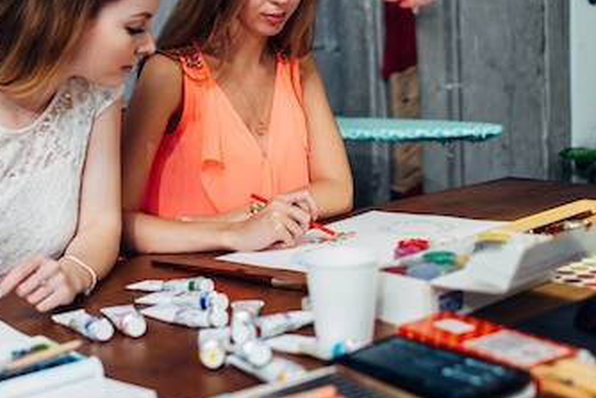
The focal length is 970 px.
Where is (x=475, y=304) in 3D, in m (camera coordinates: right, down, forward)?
(0.19, 0.11, 1.06)

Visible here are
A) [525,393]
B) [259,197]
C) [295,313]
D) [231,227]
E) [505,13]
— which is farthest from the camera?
[505,13]

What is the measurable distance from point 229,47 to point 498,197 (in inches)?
25.3

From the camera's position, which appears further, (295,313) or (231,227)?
(231,227)

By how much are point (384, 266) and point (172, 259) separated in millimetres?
430

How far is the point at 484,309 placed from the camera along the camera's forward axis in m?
1.07

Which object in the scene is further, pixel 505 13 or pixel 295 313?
pixel 505 13

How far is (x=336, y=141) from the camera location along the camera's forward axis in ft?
6.77

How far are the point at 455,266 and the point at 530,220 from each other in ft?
1.27

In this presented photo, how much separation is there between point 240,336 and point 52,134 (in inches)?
27.3

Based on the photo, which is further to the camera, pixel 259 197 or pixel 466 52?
pixel 466 52

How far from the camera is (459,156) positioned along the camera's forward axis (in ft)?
10.8

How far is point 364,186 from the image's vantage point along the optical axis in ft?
11.3

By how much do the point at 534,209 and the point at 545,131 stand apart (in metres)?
1.63

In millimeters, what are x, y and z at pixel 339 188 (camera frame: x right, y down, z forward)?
(82, -21, 1924)

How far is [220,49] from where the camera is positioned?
6.53 feet

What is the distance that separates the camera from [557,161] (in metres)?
3.25

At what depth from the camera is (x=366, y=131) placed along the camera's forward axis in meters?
2.38

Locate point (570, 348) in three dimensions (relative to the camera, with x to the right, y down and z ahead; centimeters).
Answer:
(25, 14, 91)

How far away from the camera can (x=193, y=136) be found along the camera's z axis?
1920mm

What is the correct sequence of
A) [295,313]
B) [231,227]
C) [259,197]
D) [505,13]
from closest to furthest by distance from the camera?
[295,313]
[231,227]
[259,197]
[505,13]

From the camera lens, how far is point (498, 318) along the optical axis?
1039mm

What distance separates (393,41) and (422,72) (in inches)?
5.5
